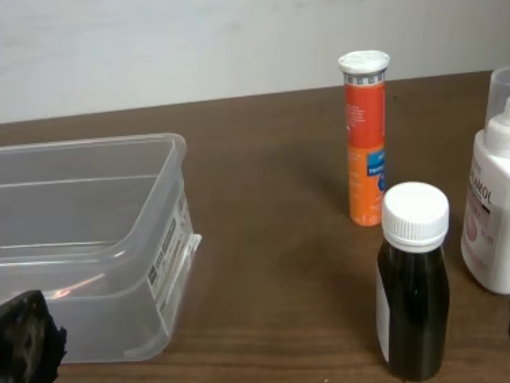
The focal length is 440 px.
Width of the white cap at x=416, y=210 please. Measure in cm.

About 3 cm.

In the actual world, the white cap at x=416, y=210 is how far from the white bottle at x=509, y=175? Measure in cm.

About 8 cm apart.

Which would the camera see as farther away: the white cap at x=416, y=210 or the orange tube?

The orange tube is the farther one.

